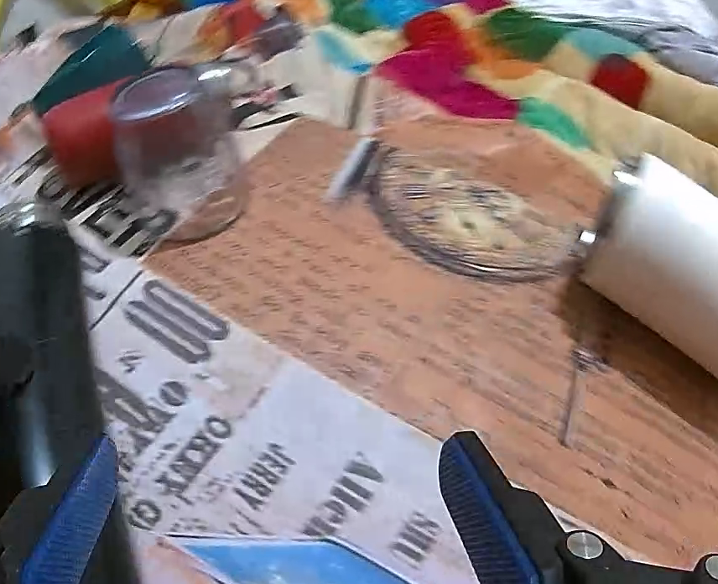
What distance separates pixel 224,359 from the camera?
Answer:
250 mm
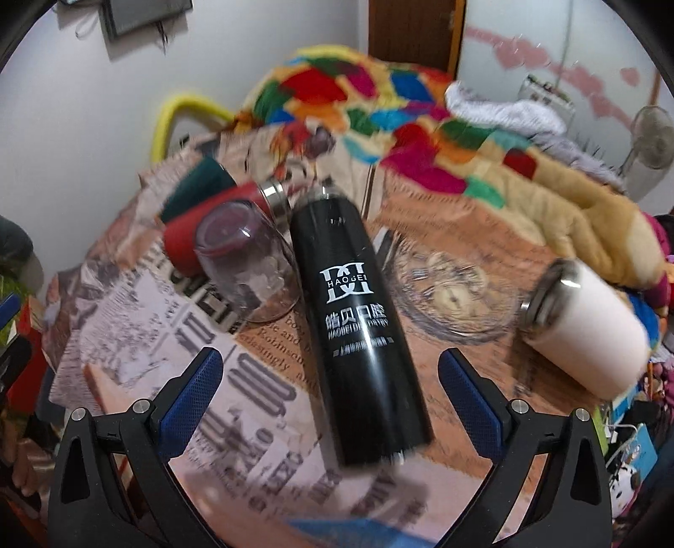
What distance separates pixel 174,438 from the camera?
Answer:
62 mm
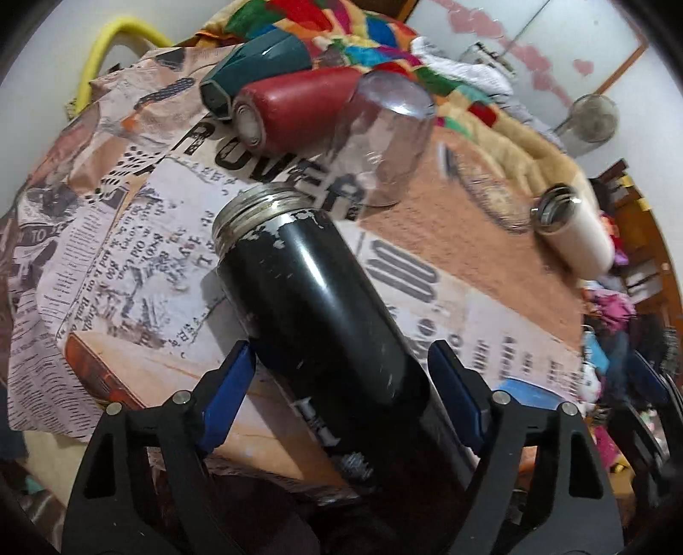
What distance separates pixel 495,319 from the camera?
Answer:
201 mm
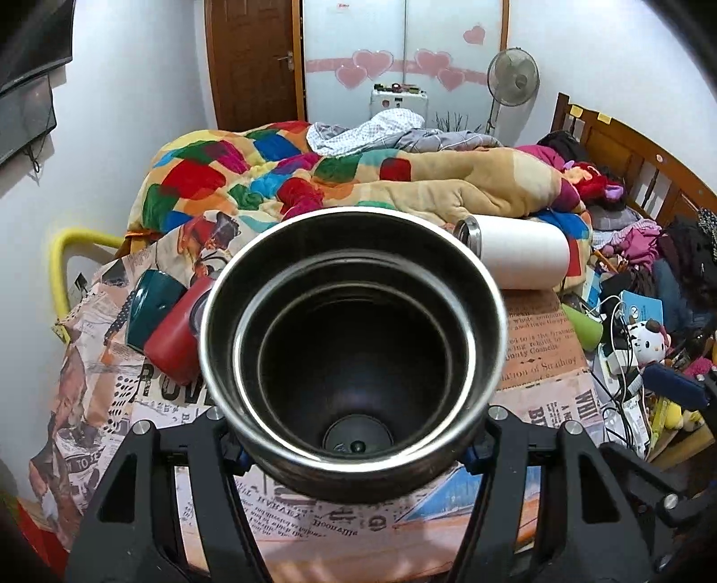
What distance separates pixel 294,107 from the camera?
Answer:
2126 mm
